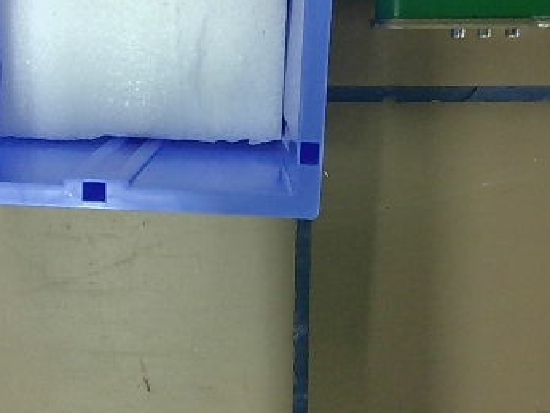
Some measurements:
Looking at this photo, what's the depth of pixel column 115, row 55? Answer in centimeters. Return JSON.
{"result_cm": 41.6}
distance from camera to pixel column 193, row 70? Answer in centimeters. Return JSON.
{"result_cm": 42.0}
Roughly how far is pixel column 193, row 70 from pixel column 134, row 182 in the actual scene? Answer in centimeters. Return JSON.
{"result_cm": 10.9}
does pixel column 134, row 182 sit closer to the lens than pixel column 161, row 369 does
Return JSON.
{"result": true}
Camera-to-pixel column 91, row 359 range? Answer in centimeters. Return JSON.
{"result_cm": 49.0}
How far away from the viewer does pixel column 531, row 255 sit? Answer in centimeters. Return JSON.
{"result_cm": 48.7}
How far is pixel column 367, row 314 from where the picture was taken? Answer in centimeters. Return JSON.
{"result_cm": 49.1}
